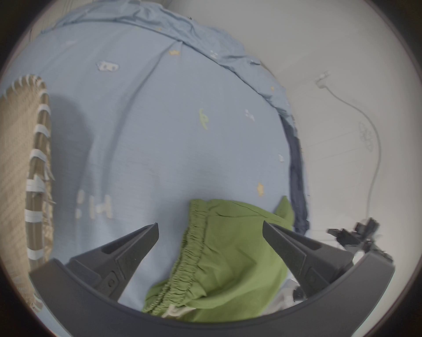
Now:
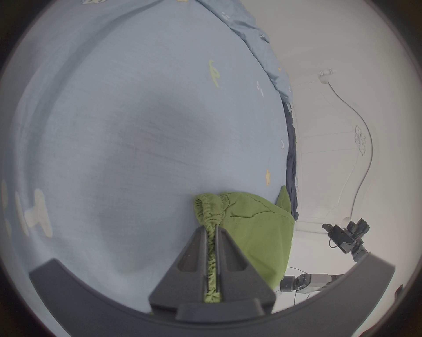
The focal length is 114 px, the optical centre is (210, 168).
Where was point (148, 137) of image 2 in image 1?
[165, 169]
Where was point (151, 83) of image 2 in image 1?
[163, 139]
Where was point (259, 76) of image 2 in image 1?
[250, 101]
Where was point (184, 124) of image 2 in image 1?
[184, 160]
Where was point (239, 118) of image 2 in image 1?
[225, 147]
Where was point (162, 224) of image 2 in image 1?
[173, 216]
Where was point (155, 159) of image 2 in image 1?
[169, 181]
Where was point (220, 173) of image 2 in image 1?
[210, 187]
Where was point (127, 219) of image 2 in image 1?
[154, 210]
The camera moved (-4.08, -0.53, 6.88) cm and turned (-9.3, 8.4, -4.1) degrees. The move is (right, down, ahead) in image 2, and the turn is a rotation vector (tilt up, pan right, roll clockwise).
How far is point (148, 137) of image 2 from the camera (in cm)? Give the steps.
Match in image 1: (165, 169)
Lens distortion: too large to triangulate
Depth by eye ~ 7.4 cm
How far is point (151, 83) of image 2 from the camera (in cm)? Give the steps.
Match in image 1: (163, 139)
Lens distortion: too large to triangulate
Depth by eye ~ 7.3 cm
